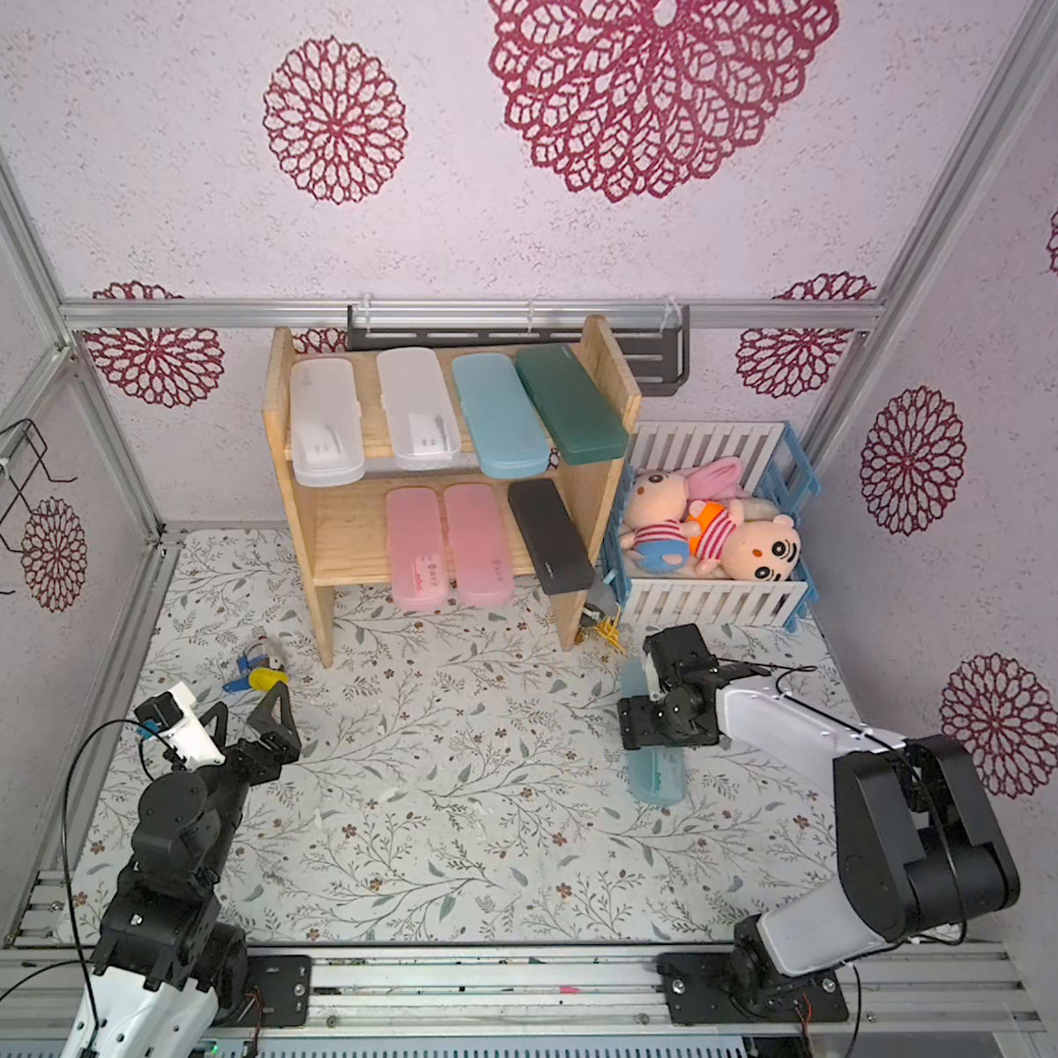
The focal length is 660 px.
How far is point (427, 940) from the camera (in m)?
0.796
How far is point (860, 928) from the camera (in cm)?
51.8
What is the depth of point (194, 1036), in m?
0.628
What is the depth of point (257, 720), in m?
0.657
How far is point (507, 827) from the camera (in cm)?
88.0
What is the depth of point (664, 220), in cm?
87.5
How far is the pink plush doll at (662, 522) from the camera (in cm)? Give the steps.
Edges: (662, 471), (662, 572)
Actual size ≈ 16.9 cm
Size in pixels = 572 - 471 = 101 px
Depth = focal length * actual size / size in pixels = 660 * 16.9 / 101 = 110.4 cm
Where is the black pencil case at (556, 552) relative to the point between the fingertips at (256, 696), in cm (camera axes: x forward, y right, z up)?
13.6, 37.1, 17.2
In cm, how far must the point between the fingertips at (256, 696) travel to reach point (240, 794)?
12.8
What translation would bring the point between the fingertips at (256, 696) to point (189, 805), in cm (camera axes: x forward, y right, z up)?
-19.8, -0.3, -6.0
